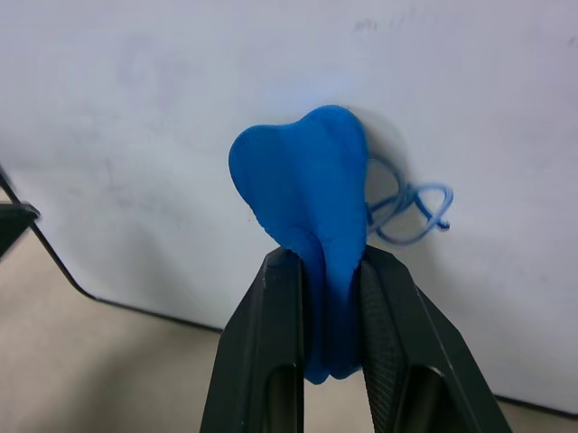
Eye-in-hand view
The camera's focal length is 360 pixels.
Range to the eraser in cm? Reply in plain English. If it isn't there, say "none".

Looks like 9.0cm.

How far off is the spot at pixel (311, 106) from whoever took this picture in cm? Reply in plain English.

Its depth is about 10.0cm.

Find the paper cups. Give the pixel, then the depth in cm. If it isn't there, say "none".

none

